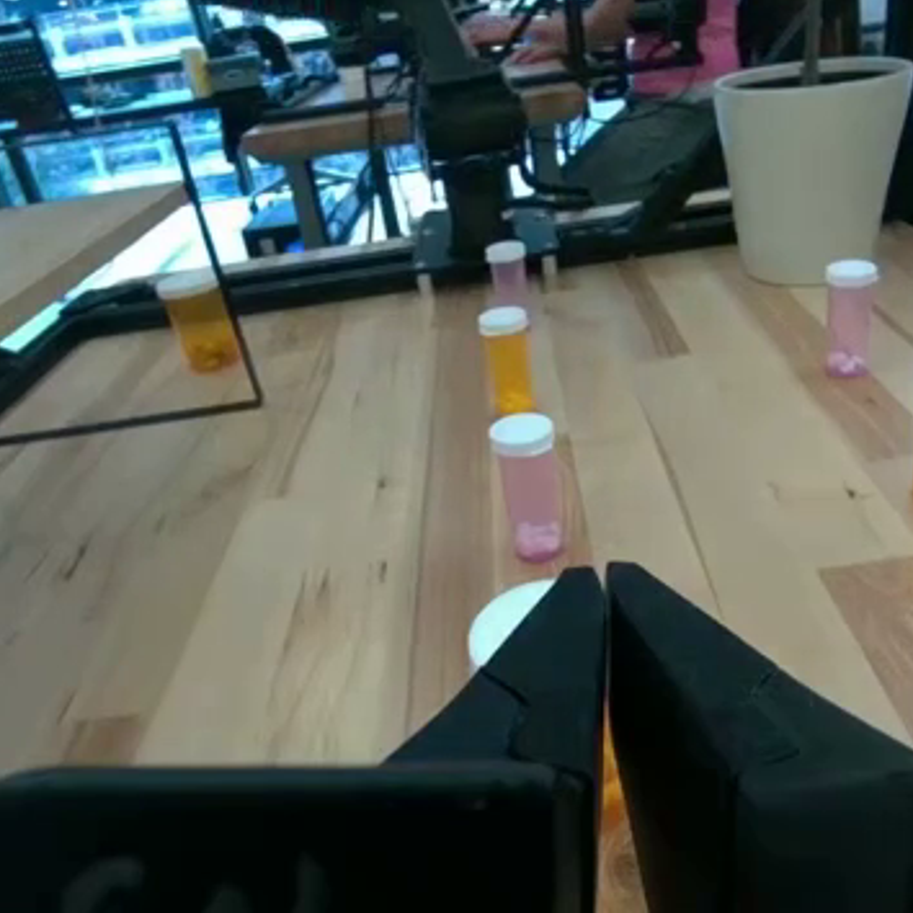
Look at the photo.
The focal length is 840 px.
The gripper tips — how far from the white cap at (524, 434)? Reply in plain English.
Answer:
Straight-line range from the fingertips to the white cap at (524, 434): 9.2 inches.
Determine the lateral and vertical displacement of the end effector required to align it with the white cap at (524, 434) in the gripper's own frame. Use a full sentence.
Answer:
Aligning the claw with the white cap at (524, 434) in the tool frame takes 0.3 inches left and 2.1 inches down.
